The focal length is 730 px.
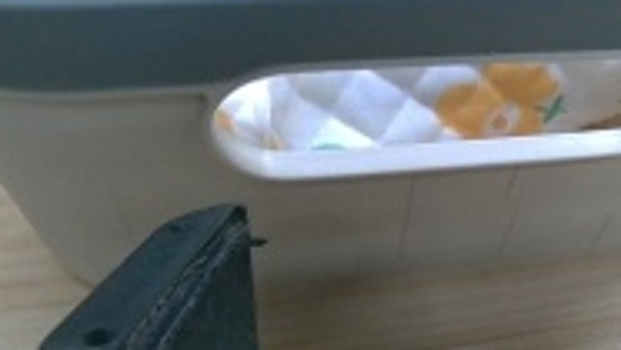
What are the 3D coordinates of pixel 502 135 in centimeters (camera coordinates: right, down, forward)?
(4.2, -0.9, 15.2)

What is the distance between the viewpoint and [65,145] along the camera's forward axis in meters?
0.124

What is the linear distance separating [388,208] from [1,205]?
0.335ft

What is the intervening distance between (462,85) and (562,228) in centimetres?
4.4

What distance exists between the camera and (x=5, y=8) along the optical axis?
97 mm

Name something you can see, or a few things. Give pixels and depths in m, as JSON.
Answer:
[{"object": "grey bin", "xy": [388, 15], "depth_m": 0.101}]

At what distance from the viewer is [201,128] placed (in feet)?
0.387

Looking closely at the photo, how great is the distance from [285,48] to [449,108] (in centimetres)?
5.2

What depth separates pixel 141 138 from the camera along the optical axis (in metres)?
0.121

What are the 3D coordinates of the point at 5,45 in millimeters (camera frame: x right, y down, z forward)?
(-39, -17, 102)

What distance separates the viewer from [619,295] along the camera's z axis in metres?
0.171

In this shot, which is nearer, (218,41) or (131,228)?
(218,41)

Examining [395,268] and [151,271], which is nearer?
[151,271]

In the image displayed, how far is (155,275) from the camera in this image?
81mm

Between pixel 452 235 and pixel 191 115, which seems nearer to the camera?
pixel 191 115

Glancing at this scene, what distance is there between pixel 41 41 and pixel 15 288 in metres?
0.093

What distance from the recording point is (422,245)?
0.527ft

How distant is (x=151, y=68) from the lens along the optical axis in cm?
10.5
